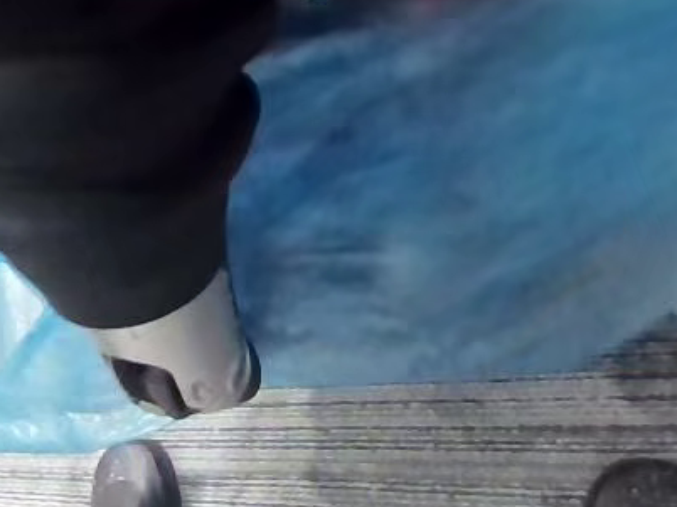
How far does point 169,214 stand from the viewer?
8.1 centimetres

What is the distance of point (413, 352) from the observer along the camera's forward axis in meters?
0.165

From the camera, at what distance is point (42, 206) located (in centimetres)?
6.9

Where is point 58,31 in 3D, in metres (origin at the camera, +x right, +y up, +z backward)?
(-0.044, 0.035, -0.075)

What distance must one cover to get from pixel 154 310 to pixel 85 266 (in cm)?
1.8

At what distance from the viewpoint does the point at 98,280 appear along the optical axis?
0.085 m

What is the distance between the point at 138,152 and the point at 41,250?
0.023 m

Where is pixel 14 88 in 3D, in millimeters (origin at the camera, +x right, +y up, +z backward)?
(-39, 20, -57)

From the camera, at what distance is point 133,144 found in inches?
2.79

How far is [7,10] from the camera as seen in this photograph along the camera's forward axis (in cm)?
7.0

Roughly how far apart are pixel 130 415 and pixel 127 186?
0.466 ft

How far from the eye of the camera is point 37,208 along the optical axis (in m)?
0.068

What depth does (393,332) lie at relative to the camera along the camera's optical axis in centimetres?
16.5

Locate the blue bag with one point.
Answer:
[519,224]
